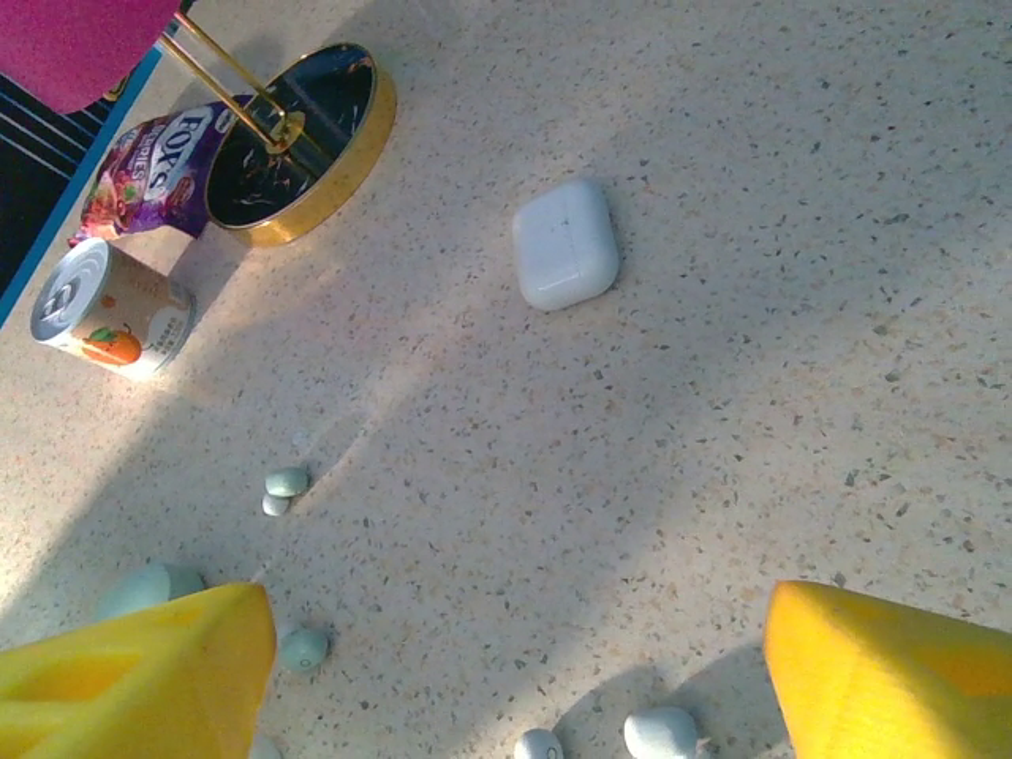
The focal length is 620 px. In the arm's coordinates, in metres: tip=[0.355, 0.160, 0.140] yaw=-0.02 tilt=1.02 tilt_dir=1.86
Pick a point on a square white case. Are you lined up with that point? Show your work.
Square white case: pixel (565, 242)
Where the gripper would land if lowered vertically: (701, 664)
Gap right in the image ≈ -0.027 m
Gap up in the image ≈ 0.161 m
Image right, in the arm's axes = (cos(yaw), sin(yaw)) = (cos(-0.02), sin(-0.02)) = (1.000, -0.020)
Image up, in the arm's axes = (-sin(yaw), cos(yaw)) = (0.020, 1.000)
Move = gap right × image right + gap up × image up = -0.027 × (1.000, -0.020) + 0.161 × (0.020, 1.000) = (-0.024, 0.162) m
Target = tip + move = (0.355, 0.160) + (-0.024, 0.162) = (0.331, 0.322) m
Distance to move = √((-0.024)² + 0.162²) = 0.164 m
Lined up (within 0.02 m)? 0.164 ≥ 0.02, so no
